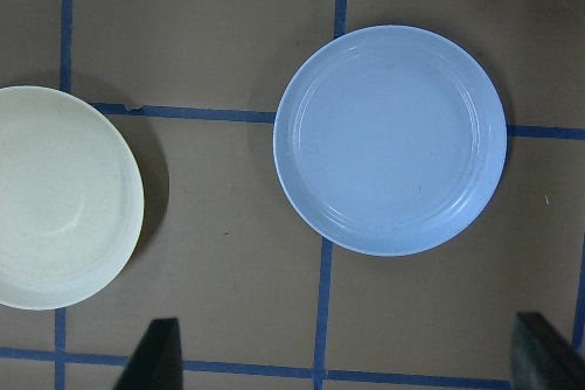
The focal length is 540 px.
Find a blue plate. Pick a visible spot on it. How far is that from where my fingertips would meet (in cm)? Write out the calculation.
Where the fingertips would meet: pixel (342, 327), depth: about 16.0 cm
Blue plate: pixel (389, 126), depth: about 48.7 cm
Forward = object depth - fingertip depth = 48.7 - 16.0 = 32.7 cm
Right of the fingertips: about 6.6 cm
Down from the fingertips: about -6.2 cm
Straight-line distance = sqrt(forward^2 + right^2 + down^2) = sqrt(32.7^2 + 6.6^2 + (-6.2)^2) = 33.9 cm
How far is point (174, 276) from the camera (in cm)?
50.6
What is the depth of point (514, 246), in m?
0.498
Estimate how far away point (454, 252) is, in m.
0.500
